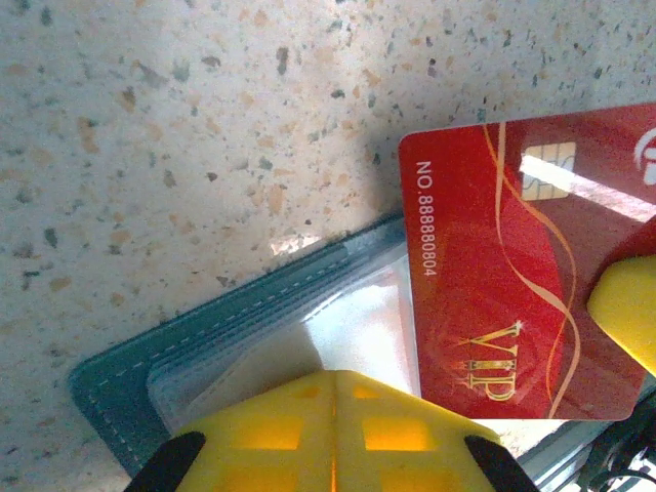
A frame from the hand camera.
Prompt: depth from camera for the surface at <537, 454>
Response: Approximately 9.6 in.

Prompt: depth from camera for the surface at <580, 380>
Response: Approximately 3.9 in.

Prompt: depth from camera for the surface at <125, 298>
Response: Approximately 2.7 in.

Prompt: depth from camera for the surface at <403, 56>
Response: Approximately 3.2 in.

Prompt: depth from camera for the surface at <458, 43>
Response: Approximately 3.4 in.

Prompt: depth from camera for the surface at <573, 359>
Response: Approximately 3.7 in.

